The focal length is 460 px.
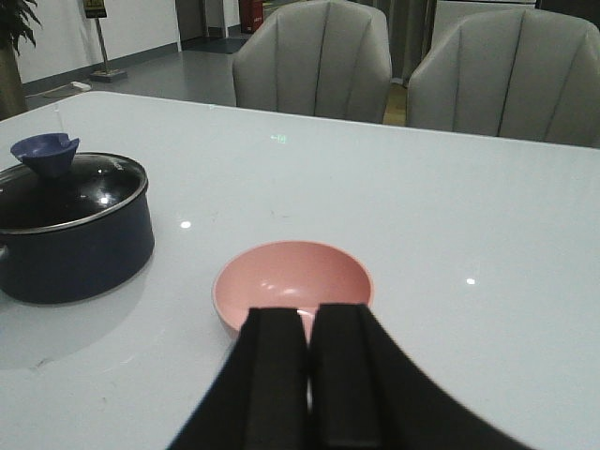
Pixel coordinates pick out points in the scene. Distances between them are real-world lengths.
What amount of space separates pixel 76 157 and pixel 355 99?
0.928m

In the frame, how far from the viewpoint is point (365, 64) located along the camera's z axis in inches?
49.44

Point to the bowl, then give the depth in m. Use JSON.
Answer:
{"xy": [292, 282], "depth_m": 0.441}

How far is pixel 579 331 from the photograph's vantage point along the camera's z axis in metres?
0.418

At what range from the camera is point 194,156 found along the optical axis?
0.771 meters

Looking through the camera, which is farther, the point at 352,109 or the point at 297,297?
the point at 352,109

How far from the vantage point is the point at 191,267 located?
502mm

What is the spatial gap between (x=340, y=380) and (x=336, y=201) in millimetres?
553

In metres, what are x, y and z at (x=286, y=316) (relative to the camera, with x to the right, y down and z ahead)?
(-0.002, 0.022, 0.101)

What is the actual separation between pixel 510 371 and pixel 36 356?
0.396m

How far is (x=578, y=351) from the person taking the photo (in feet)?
1.308

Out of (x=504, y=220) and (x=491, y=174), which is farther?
(x=491, y=174)

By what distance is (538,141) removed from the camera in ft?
3.776

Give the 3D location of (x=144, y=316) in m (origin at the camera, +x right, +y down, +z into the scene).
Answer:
(-0.144, 0.097, 0.437)

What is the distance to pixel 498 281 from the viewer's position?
0.479 meters

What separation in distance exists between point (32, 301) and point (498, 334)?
0.437 m

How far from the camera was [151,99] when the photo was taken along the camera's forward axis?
1047 mm

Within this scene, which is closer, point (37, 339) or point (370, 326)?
point (370, 326)
